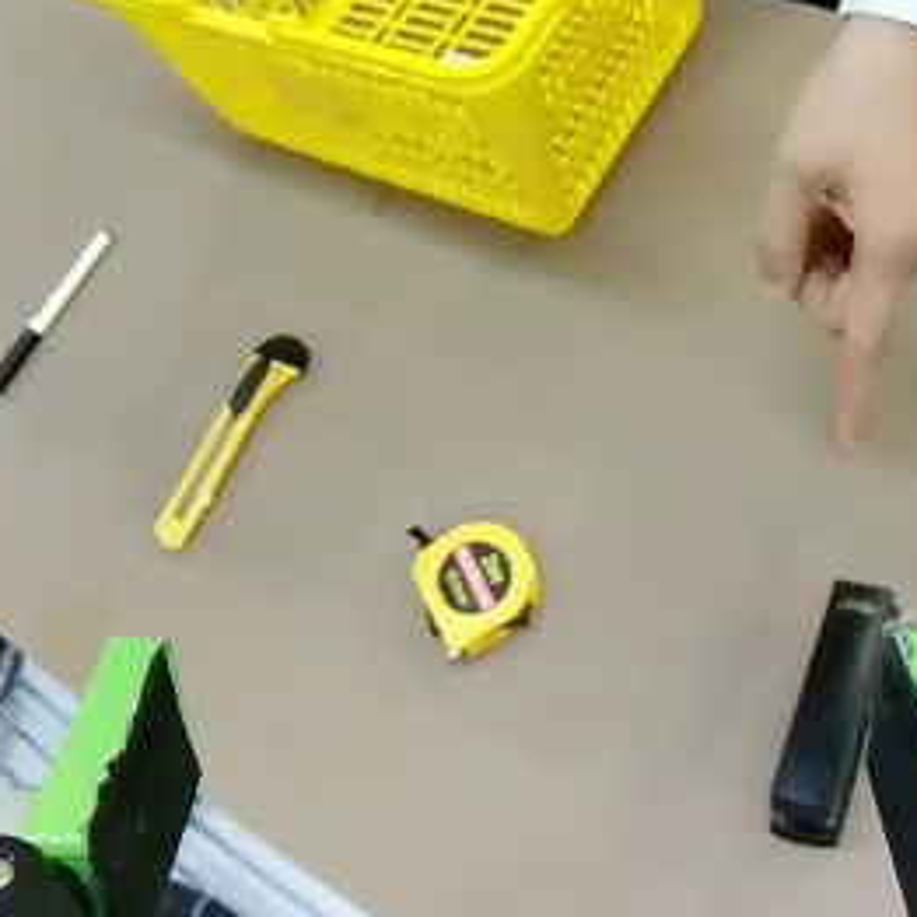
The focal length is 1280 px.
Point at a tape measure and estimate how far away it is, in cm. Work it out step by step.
Location: (474, 575)
Edge pixels: (420, 596), (538, 580)
Span in pixels = sqrt((538 - 420)**2 + (596 - 580)**2) = 119 px
Real span ~ 6.1 cm
Distance = focal length * real span / span in pixels = 1280 * 6.1 / 119 = 65.6 cm
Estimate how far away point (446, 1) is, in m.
0.885
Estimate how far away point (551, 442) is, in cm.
68.1
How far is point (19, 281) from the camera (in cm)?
86.4
